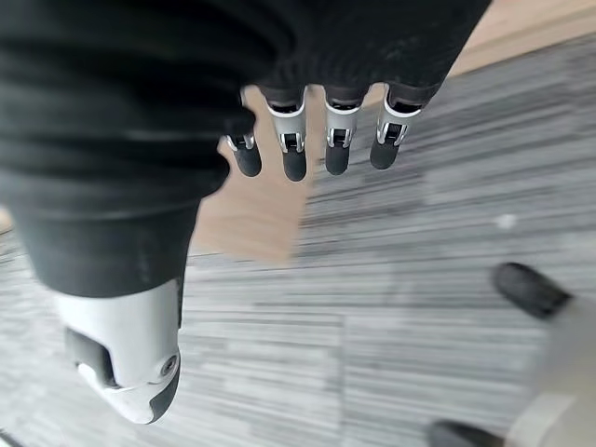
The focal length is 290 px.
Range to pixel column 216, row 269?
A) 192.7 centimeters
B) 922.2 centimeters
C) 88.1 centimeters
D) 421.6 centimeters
C
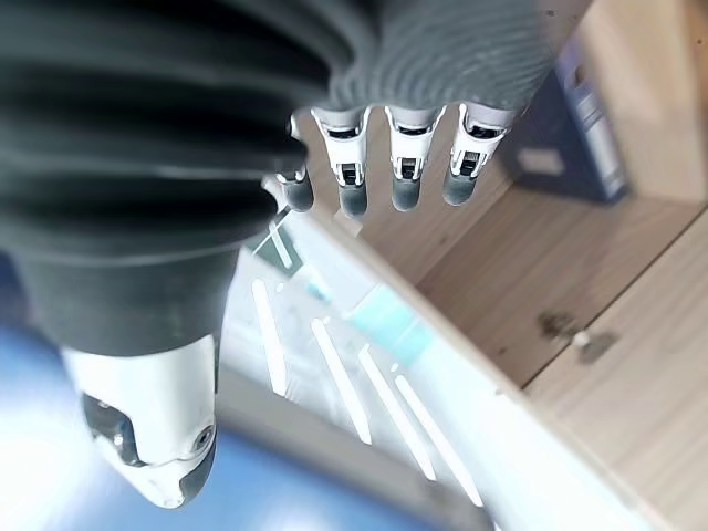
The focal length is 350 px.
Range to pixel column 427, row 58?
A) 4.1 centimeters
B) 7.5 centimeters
B
